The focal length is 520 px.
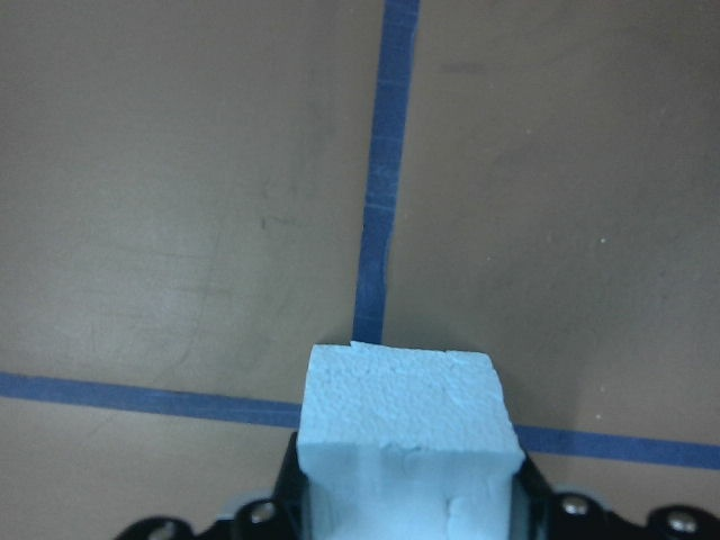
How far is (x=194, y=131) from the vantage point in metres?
0.16

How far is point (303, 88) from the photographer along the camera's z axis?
0.510 ft

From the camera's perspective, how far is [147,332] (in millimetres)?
178

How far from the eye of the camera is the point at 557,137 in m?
0.16

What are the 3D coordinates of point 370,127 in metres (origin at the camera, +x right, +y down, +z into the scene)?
(0.003, -0.043, 0.158)

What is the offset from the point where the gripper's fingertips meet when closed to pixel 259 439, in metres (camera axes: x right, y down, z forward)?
(-0.049, 0.003, 0.028)

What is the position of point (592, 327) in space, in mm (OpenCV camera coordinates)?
(76, 19, 172)

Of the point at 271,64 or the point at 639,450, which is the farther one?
the point at 639,450

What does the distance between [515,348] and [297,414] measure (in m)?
0.08

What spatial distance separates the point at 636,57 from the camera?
0.15 metres

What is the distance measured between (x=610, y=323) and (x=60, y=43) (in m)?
0.19

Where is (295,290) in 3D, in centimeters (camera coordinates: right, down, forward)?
(-2.2, 0.7, 17.2)

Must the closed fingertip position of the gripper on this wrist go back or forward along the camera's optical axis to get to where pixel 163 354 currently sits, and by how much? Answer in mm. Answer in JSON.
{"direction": "forward", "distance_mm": 20}

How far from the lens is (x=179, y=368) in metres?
0.18

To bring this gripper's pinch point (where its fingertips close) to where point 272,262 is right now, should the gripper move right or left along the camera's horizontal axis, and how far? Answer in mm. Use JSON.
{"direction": "left", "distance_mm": 41}

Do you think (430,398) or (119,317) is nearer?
(430,398)

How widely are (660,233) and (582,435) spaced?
7.4 cm

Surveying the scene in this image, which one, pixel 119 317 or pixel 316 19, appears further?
pixel 119 317

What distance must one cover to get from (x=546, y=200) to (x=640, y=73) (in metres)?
0.04

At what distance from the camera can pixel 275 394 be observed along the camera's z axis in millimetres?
183

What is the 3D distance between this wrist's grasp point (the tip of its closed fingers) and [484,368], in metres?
0.04

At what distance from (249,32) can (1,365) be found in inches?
5.62

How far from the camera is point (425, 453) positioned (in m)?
0.13

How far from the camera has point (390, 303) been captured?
0.17 m

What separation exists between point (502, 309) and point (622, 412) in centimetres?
5.7
